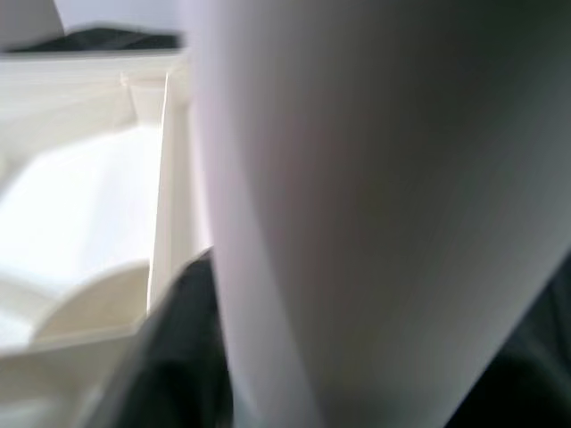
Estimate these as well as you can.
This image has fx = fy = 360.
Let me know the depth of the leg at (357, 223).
approximately 5.1 cm

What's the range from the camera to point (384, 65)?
approximately 4.3 cm

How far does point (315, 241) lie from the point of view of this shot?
approximately 5.4 cm

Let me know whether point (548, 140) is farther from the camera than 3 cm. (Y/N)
Y

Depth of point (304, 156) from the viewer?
approximately 5.0 cm

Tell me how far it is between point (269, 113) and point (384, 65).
approximately 1.5 cm

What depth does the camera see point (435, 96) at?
approximately 4.3 cm

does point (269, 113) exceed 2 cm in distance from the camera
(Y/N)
Y

